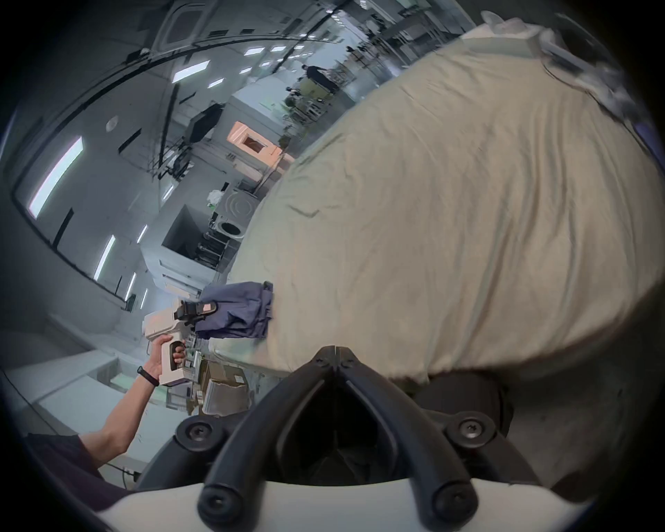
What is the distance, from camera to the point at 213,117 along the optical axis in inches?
195.05

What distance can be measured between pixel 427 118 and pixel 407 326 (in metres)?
0.42

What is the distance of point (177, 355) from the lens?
1.153 ft

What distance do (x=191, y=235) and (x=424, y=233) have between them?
8013 mm

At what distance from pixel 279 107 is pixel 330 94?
1840 mm

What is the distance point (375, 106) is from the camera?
562mm

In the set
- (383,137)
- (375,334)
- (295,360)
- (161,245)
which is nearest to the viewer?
(375,334)

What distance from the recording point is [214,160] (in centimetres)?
613.5

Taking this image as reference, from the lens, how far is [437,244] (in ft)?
0.70

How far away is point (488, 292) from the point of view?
0.488ft

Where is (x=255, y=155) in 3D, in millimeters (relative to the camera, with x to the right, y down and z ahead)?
(-3009, -4333, 6591)

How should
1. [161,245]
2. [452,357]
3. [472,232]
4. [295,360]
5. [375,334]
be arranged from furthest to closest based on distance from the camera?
[161,245] → [295,360] → [375,334] → [472,232] → [452,357]

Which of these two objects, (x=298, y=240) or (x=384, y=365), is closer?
(x=384, y=365)

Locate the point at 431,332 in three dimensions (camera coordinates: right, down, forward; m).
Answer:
(0.101, 0.068, 0.179)

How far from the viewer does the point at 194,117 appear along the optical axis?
4152 mm

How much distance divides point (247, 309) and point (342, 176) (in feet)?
1.36

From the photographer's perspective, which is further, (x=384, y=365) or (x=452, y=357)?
(x=384, y=365)

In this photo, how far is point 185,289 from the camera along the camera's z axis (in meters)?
6.12

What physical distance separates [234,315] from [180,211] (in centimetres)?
770.5

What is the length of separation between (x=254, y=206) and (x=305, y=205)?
8.702 feet

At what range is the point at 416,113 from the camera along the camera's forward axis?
354 mm

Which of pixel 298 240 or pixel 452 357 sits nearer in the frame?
pixel 452 357

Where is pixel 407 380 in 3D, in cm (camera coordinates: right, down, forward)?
(8.1, 12.3, 18.0)
